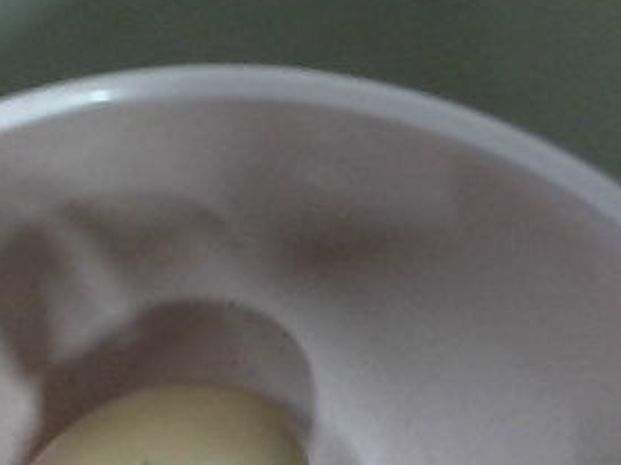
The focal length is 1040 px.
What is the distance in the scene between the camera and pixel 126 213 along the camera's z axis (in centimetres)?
16.4

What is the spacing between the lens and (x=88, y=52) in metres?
0.171

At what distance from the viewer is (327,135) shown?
0.143m

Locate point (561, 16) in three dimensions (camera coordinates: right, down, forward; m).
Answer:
(0.042, -0.037, 0.178)

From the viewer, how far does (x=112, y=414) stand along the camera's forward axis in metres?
0.162

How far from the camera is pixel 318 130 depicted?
0.461ft

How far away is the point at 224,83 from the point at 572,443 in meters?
0.090

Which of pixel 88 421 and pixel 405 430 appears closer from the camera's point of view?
pixel 88 421

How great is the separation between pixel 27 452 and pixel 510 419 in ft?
0.269

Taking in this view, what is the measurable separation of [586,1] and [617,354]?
2.44 inches

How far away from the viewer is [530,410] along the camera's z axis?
17.3 centimetres

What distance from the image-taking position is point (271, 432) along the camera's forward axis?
16.4 centimetres

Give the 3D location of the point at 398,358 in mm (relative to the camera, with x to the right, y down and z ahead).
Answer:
(15, 21, 182)

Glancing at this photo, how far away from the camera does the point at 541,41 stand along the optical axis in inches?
7.03

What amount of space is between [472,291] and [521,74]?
40 mm

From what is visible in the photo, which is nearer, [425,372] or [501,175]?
[501,175]

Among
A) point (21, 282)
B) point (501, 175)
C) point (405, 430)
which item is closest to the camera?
point (501, 175)

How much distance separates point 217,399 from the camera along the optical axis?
0.536 feet

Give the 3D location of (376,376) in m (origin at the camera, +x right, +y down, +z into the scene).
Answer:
(0.011, 0.025, 0.184)

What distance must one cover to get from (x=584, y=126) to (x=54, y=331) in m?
0.098

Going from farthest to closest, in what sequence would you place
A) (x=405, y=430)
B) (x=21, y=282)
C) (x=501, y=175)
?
(x=405, y=430)
(x=21, y=282)
(x=501, y=175)

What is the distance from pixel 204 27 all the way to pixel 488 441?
0.084 metres

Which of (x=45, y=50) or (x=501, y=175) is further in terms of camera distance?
(x=45, y=50)
